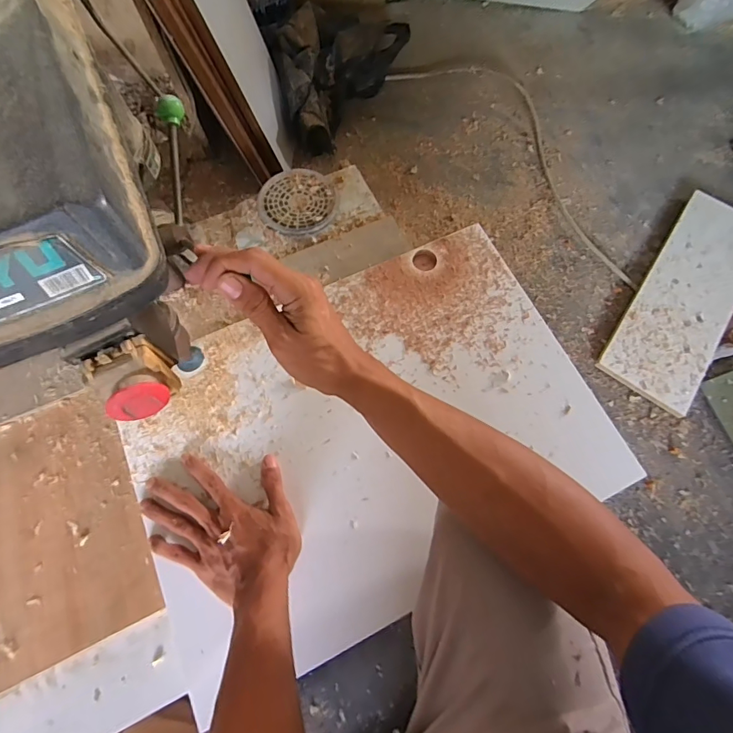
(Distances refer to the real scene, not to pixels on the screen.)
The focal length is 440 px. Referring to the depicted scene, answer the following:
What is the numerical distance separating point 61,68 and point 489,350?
49.7 centimetres

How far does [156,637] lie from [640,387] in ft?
2.662

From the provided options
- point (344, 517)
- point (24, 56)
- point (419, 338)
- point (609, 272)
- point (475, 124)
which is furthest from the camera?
point (475, 124)

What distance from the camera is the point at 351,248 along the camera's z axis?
2.042 feet

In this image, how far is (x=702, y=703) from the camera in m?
0.226

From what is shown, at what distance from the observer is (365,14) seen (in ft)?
3.479

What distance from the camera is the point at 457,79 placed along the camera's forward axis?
994 millimetres

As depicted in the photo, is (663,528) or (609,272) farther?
(609,272)

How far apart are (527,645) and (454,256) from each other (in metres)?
0.451

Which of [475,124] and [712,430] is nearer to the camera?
[712,430]

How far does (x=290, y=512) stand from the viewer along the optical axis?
498 millimetres

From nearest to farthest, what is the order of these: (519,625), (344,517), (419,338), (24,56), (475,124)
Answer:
(24,56)
(519,625)
(344,517)
(419,338)
(475,124)

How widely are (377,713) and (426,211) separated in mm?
878

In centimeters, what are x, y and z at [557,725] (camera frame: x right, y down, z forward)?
(14.4, 26.6, 35.0)

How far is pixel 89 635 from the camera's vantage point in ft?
1.623

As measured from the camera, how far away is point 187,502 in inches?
19.82

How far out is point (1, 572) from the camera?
51.5cm

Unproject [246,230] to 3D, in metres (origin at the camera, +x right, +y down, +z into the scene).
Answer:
(-0.180, -0.207, 0.644)

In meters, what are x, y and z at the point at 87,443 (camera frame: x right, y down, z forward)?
(-0.343, 0.091, 0.552)

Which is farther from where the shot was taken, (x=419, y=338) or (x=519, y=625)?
(x=419, y=338)

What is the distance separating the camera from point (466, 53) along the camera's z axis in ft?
3.465

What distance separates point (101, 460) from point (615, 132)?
123.7 centimetres

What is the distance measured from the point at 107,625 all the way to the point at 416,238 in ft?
2.582
